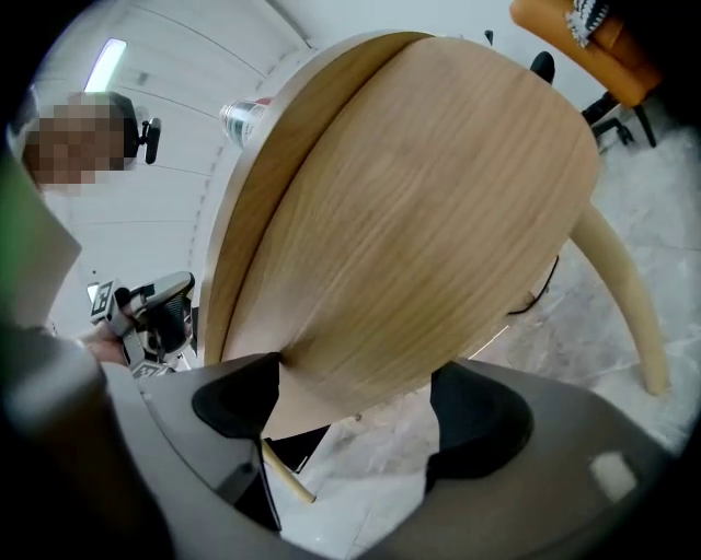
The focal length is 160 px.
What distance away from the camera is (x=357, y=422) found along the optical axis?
2.266 feet

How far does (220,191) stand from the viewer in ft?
5.510
